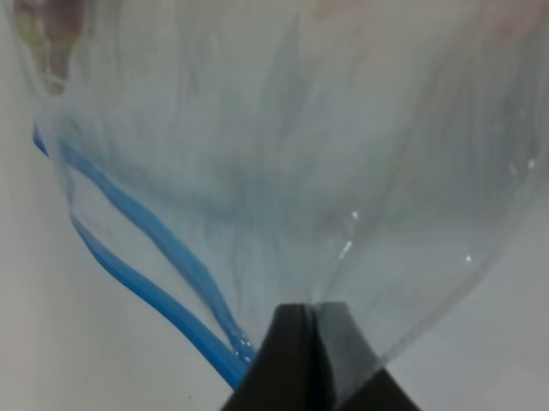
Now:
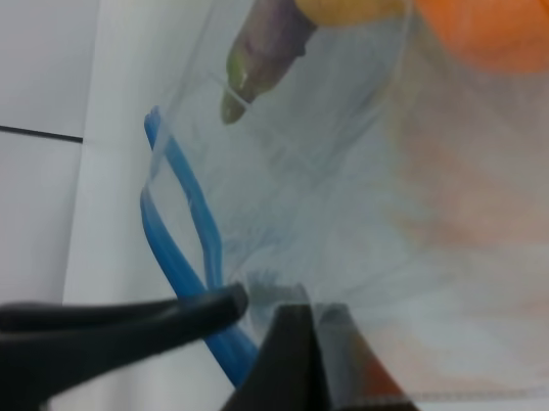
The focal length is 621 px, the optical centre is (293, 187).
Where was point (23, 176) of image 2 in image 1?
out of view
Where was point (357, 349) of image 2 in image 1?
on the gripper
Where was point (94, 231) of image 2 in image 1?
out of view
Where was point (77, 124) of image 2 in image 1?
out of view
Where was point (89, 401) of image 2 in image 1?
out of view
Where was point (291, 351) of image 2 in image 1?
on the gripper
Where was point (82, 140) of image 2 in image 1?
out of view
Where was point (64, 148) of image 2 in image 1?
out of view
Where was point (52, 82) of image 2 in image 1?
out of view
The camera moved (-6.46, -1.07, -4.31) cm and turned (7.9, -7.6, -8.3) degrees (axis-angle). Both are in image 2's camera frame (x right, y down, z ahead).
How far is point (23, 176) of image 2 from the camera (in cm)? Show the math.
Same point in image 1: out of view, so can't triangulate
Estimated depth ≈ 75.6 cm
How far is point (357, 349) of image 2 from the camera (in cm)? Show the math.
Same point in image 1: it moves with the camera, so can't triangulate
Estimated depth ≈ 9.7 cm
